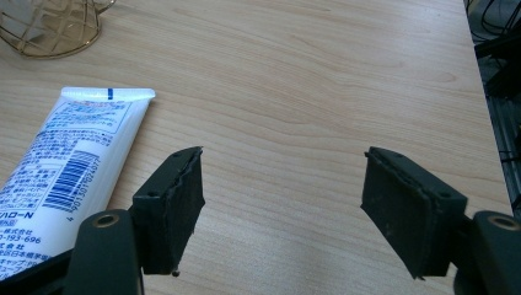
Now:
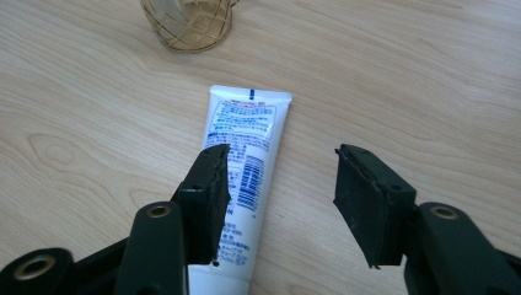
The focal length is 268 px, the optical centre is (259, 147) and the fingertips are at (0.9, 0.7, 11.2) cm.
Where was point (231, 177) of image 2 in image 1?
[45, 176]
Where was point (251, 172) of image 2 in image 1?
[75, 168]
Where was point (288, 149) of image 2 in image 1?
[147, 146]
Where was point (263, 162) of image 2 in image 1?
[98, 158]
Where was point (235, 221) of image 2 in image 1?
[33, 226]
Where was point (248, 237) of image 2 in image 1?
[53, 245]
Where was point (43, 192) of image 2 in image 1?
out of view
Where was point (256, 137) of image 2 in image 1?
[93, 131]
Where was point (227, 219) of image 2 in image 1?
[21, 224]
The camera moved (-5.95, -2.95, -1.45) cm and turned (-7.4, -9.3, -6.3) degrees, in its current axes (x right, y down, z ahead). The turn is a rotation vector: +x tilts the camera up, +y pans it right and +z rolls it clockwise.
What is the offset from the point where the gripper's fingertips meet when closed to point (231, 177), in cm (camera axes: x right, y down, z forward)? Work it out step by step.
In image 1: (45, 176)
Lens distortion: small
Without the rotation = (45, 176) rotated by (7.4, 9.3, 6.3) degrees = (109, 121)
Disparity in x = 109 − 231 = -122 px
Pixels from centre = 109 − 259 = -150 px
Depth = (focal length × move right − pixels from centre × move ahead) ÷ disparity = (268 × (-5.95) − (-150) × (-1.45)) ÷ (-122) = (-1594.6 − 217.5) ÷ (-122) = -1812.1 ÷ (-122) = 14.9 cm
Right of the camera = (x − centre x) × depth ÷ focal length = (231 − 259) × 14.9 ÷ 268 = -1.6 cm
Down from the camera = (y − centre y) × depth ÷ focal length = (177 − 147) × 14.9 ÷ 268 = 1.7 cm
Offset = (right, down, depth) − fingertips = (-1.6, 1.7, 14.9) − (0.9, 0.7, 11.2) = (-2.5, 1.0, 3.7) cm
Would closing now pinch that exact spot? no
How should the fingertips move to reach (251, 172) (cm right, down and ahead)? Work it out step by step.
In image 1: (75, 168)
Lens distortion: small
Without the rotation = (75, 168) rotated by (7.4, 9.3, 6.3) degrees = (133, 117)
Disparity in x = 133 − 251 = -118 px
Pixels from centre = 133 − 259 = -126 px
Depth = (focal length × move right − pixels from centre × move ahead) ÷ disparity = (268 × (-5.95) − (-126) × (-1.45)) ÷ (-118) = (-1594.6 − 182.7) ÷ (-118) = -1777.3 ÷ (-118) = 15.1 cm
Right of the camera = (x − centre x) × depth ÷ focal length = (251 − 259) × 15.1 ÷ 268 = -0.5 cm
Down from the camera = (y − centre y) × depth ÷ focal length = (172 − 147) × 15.1 ÷ 268 = 1.4 cm
Offset = (right, down, depth) − fingertips = (-0.5, 1.4, 15.1) − (0.9, 0.7, 11.2) = (-1.4, 0.7, 3.9) cm
Would closing now pinch that exact spot? no
